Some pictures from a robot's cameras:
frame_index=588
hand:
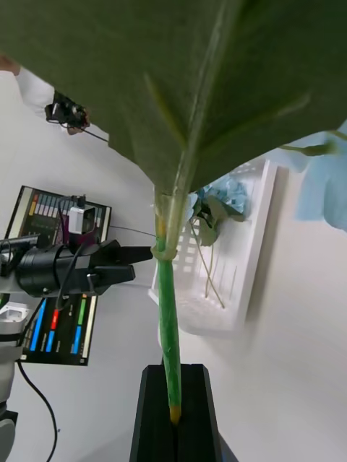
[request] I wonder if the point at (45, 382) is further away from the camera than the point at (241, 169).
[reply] yes
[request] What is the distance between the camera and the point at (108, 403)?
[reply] about 2.05 meters
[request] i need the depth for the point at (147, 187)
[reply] about 2.30 meters
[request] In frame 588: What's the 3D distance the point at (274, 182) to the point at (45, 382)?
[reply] about 2.03 meters
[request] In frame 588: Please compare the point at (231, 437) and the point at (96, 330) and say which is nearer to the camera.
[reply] the point at (231, 437)
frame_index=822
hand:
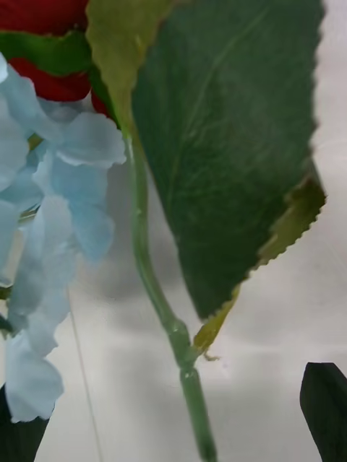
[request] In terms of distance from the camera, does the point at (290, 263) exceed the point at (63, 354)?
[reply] no
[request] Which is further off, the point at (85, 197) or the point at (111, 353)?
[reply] the point at (111, 353)
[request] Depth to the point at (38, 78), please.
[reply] about 0.09 meters
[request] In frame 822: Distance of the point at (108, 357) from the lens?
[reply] about 0.14 meters
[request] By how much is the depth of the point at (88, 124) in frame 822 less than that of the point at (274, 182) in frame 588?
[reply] 0.44 meters
